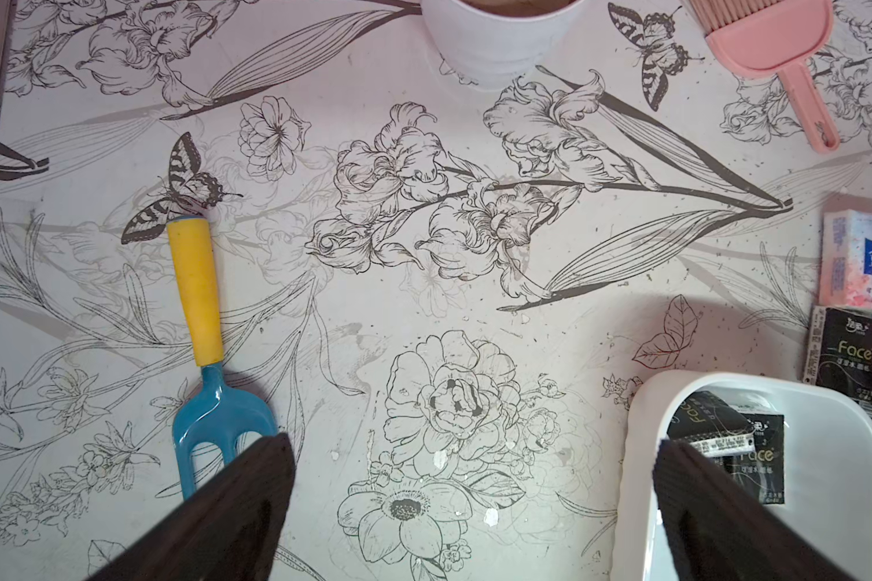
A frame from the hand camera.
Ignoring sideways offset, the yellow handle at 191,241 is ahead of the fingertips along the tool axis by 0.19 meters.
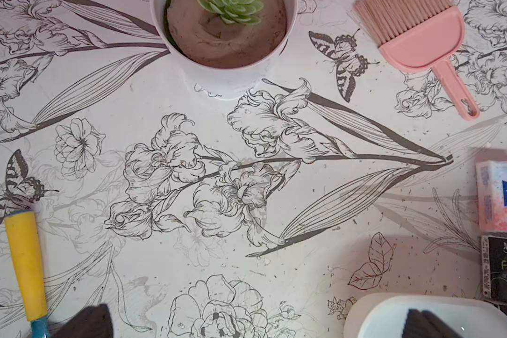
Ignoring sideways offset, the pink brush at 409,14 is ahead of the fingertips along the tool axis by 0.38 meters.
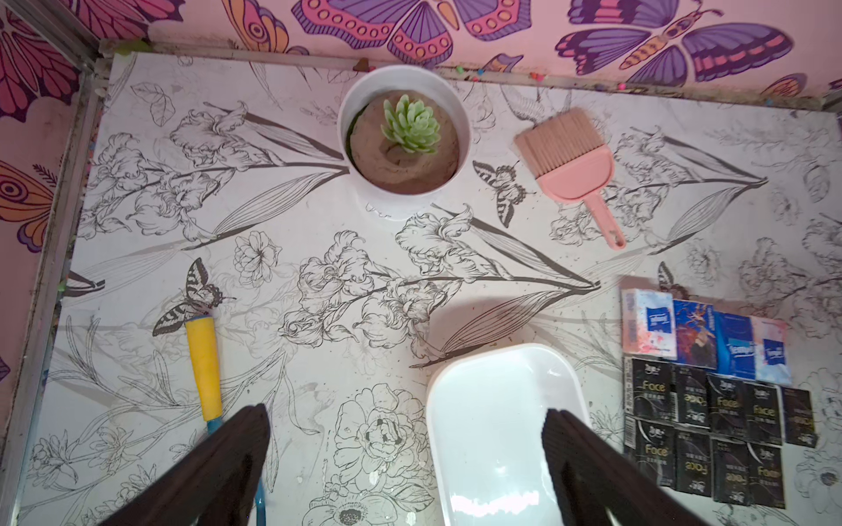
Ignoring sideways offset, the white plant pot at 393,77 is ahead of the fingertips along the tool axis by 0.28 meters.
